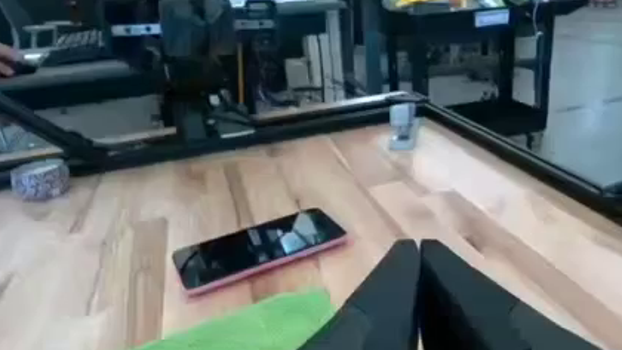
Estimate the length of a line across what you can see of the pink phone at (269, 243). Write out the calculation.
Actual span ≈ 15.0 cm
Edges: (179, 274), (335, 222)
Span in the image = sqrt((335 - 179)^2 + (274 - 222)^2) = 164 px
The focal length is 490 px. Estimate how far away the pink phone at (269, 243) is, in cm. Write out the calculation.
Depth = focal length * actual span / span in the image = 490 * 15.0 / 164 = 44.8 cm
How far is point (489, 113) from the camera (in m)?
3.057
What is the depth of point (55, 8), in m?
3.591
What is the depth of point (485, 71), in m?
3.508
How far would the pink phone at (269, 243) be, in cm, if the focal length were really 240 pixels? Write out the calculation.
Depth = focal length * actual span / span in the image = 240 * 15.0 / 164 = 22.0 cm
